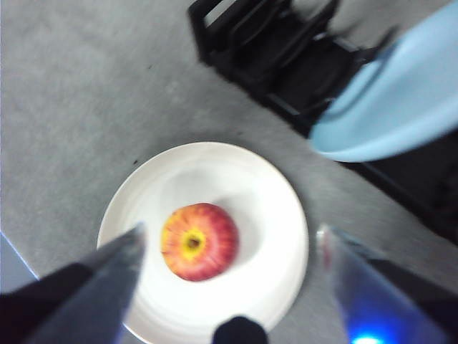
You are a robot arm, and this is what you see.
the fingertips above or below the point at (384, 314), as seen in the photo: Above.
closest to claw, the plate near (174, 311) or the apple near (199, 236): The apple.
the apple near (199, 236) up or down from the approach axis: Down.
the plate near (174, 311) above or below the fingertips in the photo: Below.
